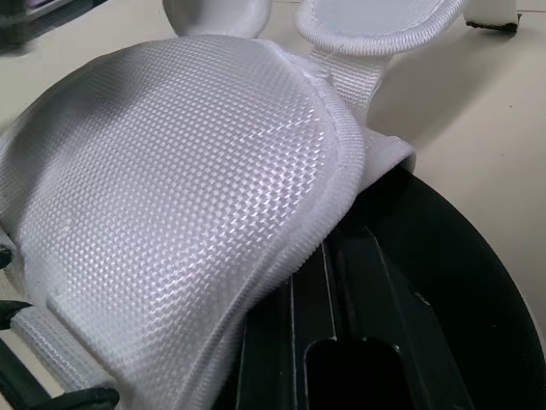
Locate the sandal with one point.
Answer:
(483,308)

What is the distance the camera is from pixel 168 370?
6.6 cm

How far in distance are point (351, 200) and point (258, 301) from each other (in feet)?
0.076

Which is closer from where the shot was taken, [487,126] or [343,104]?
[343,104]

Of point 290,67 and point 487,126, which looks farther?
point 487,126

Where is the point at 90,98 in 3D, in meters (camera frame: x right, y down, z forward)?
(-0.043, -0.025, 0.098)

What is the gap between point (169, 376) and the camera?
0.065 m

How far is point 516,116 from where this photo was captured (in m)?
0.148

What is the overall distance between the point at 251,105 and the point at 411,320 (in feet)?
0.164

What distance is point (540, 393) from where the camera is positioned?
76 millimetres

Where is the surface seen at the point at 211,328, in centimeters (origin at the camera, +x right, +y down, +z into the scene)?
(-1.0, 1.9, 6.4)

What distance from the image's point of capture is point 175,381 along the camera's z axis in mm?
65

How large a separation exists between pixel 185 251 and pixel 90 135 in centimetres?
4.3

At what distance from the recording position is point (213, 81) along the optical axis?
89 millimetres

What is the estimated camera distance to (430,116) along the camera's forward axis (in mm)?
164

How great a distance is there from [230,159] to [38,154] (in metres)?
0.054

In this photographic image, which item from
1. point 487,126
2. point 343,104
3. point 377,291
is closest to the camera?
point 377,291

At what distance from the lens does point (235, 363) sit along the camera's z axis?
0.065 m
